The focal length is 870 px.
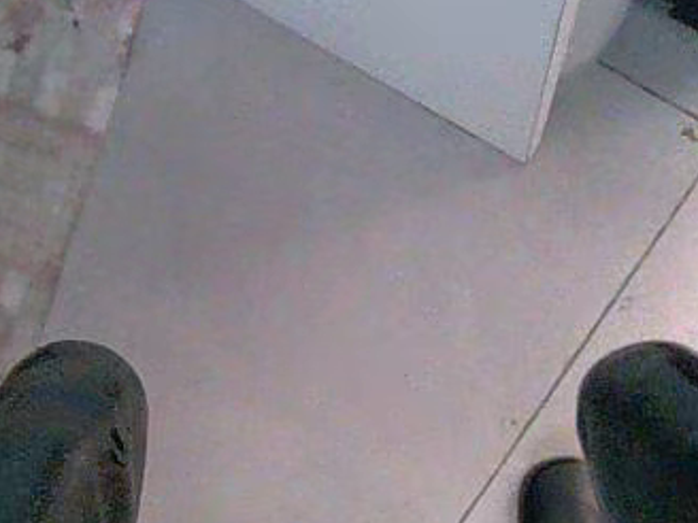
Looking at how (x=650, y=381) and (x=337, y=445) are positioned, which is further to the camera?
(x=337, y=445)

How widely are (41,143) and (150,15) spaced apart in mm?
130

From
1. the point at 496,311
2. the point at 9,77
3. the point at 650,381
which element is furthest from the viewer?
the point at 9,77

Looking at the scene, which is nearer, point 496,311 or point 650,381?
point 650,381

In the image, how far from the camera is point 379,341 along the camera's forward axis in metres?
0.630

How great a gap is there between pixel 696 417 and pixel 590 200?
0.554 m

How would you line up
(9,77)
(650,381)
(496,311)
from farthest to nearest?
(9,77)
(496,311)
(650,381)

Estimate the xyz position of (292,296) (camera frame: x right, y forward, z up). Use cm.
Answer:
(-4.2, 64.4, -2.7)

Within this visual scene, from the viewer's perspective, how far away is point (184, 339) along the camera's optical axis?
0.654 metres

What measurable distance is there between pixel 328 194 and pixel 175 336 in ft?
0.514

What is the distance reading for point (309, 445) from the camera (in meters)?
0.631

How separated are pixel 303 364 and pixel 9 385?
549mm

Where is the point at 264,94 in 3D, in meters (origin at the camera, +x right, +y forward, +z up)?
(-0.063, 0.662, 0.122)

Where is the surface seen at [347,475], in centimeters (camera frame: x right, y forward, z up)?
(-0.1, 62.4, -15.6)

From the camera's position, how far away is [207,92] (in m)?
0.670

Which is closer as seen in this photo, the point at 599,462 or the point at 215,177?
the point at 599,462

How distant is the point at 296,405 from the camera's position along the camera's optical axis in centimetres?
63.5

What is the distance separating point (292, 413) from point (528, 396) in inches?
6.67

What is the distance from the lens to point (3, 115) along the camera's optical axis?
697 mm

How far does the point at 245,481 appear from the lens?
63.5cm

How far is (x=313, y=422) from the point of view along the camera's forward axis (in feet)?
2.074

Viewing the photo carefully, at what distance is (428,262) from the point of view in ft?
2.069

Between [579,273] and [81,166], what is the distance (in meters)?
0.381
